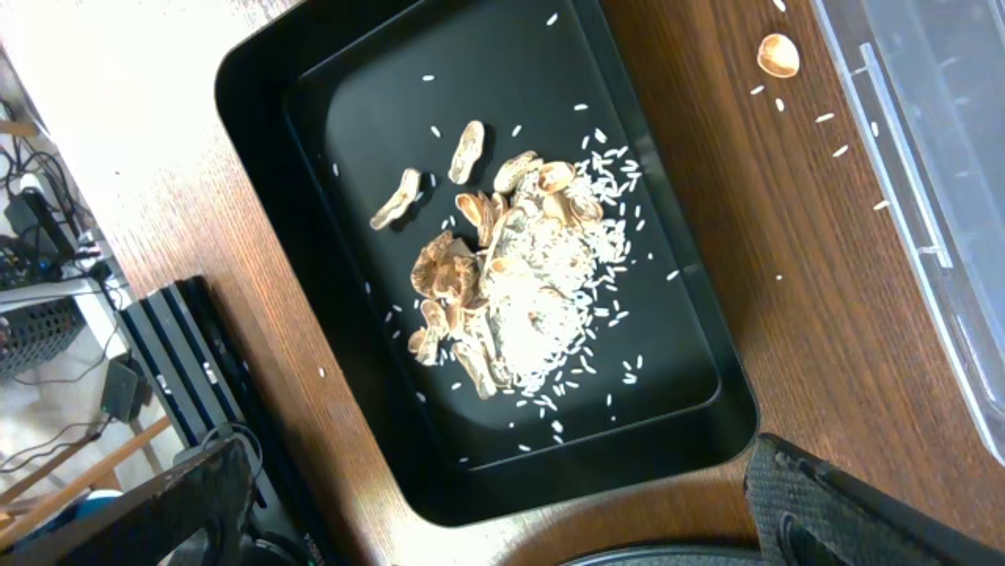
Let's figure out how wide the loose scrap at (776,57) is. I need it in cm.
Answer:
1.7 centimeters wide.
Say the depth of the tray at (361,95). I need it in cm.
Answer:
Roughly 27.3 centimeters.
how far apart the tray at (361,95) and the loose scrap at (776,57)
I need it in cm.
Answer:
Roughly 20.4 centimeters in a straight line.
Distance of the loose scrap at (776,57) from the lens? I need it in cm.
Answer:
22.5 centimeters or so.
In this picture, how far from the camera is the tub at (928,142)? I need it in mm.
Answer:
Depth: 218 millimeters.
